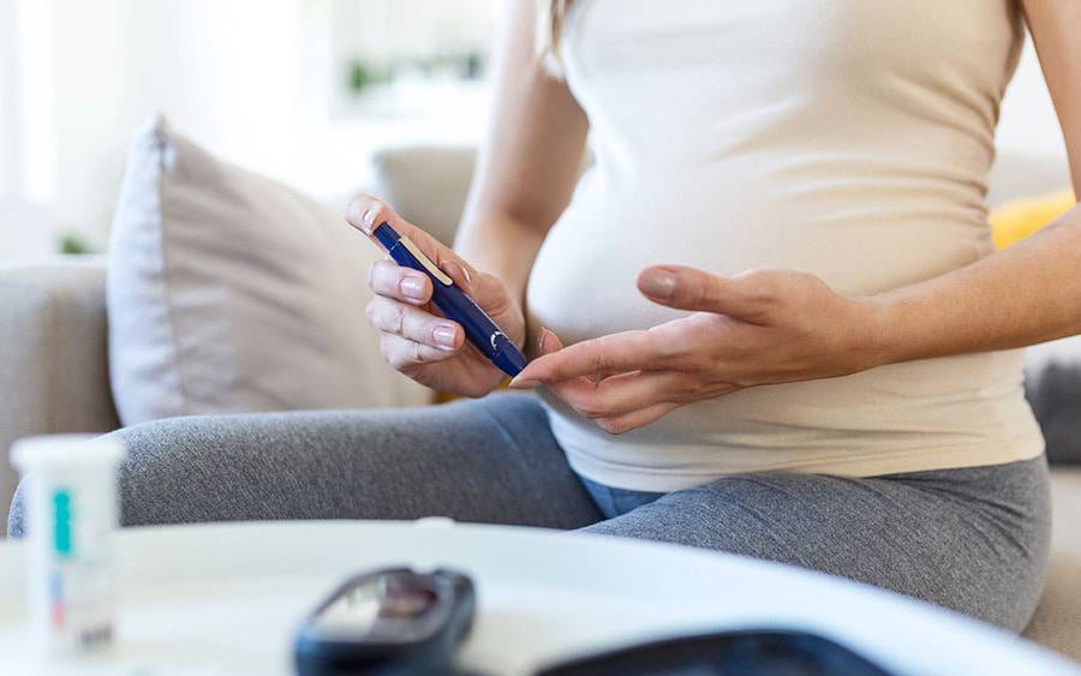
I'm trying to figure out if the lancing device or the white pill bottle is closer to the camera. Which?
the white pill bottle
Measure the lancing device for me, longest side. Give it in cm.
11.4 cm
Width across the white pill bottle, please. Give it in cm.
3.2 cm
Please tell me how long the white pill bottle is. Give it in cm.
8.5 cm
The lancing device — how wide is it in reality, in cm?
1.7 cm
